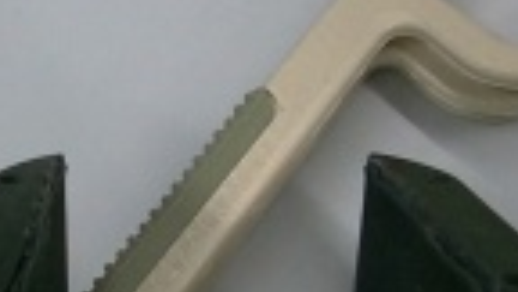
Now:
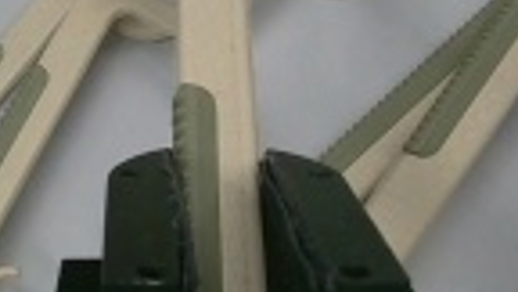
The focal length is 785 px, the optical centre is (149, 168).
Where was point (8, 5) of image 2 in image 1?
[267, 58]
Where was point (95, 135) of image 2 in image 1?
hidden
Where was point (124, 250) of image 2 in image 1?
on the gripper
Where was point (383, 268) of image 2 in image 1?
on the gripper
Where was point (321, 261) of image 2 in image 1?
on the gripper
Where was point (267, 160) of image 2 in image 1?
on the gripper
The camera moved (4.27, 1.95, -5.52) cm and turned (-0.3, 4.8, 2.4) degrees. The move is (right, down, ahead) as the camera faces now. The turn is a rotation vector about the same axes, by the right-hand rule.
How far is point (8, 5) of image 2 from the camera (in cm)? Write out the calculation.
Same point in image 1: (267, 58)
Lens distortion: small
Without the rotation = (267, 58) rotated by (0.3, -4.8, -2.4) degrees = (196, 51)
Shift in x = 196 − 8 = 188 px
Pixels from centre = 196 − 149 = 47 px
Depth = (focal length × move right − pixels from centre × move ahead) ÷ shift = (785 × 4.27 − 47 × (-5.52)) ÷ 188 = (3351.95 − (-259.44)) ÷ 188 = 3611.39 ÷ 188 = 19.2 cm
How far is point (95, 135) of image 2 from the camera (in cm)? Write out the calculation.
Same point in image 1: hidden, so can't triangulate
Estimated depth ≈ 17.3 cm
